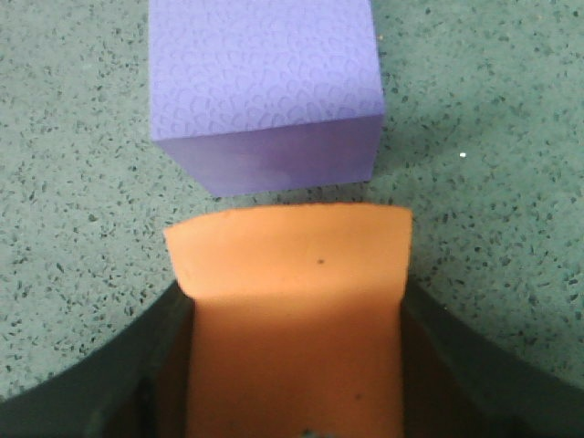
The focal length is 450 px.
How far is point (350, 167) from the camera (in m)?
0.148
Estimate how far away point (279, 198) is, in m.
0.169
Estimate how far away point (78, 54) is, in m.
0.194
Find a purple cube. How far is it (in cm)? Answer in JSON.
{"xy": [266, 95], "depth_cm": 11.3}
